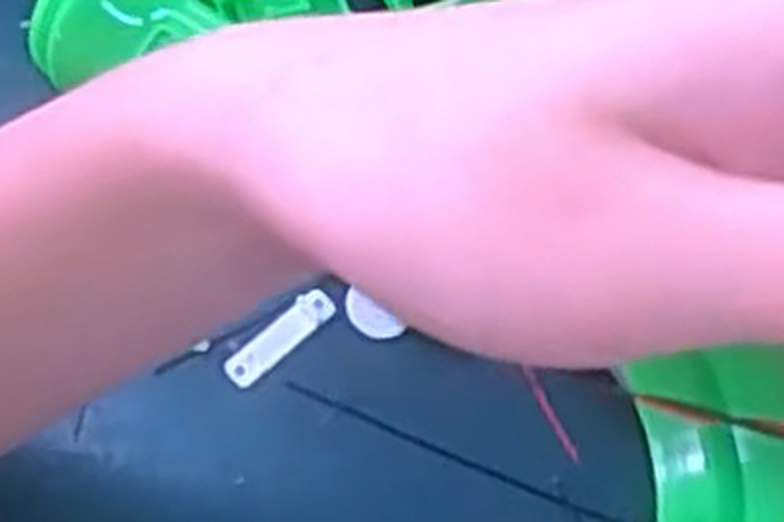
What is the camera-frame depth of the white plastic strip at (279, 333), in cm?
42.7
